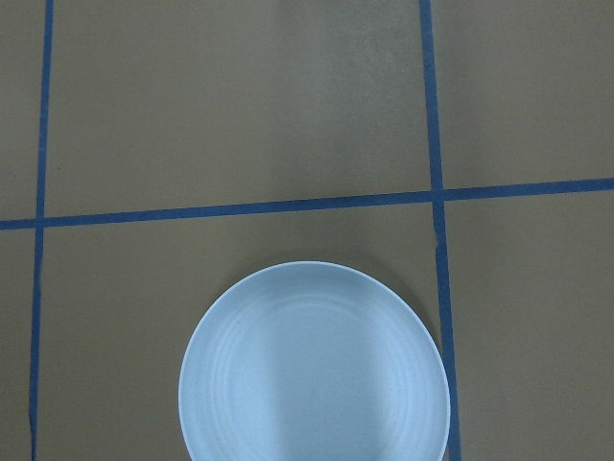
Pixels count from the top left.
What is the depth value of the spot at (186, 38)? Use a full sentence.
From where the picture was taken, the spot at (186, 38) is about 46.2 centimeters away.
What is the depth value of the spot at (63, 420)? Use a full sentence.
From where the picture was taken, the spot at (63, 420) is about 44.3 centimeters away.
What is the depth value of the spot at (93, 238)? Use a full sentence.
From where the picture was taken, the spot at (93, 238) is about 45.7 centimeters away.
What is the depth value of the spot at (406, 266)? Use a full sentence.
From where the picture was taken, the spot at (406, 266) is about 40.0 centimeters away.
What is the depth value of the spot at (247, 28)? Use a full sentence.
From where the picture was taken, the spot at (247, 28) is about 45.1 centimeters away.
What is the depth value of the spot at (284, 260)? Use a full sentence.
From where the picture was taken, the spot at (284, 260) is about 42.1 centimeters away.
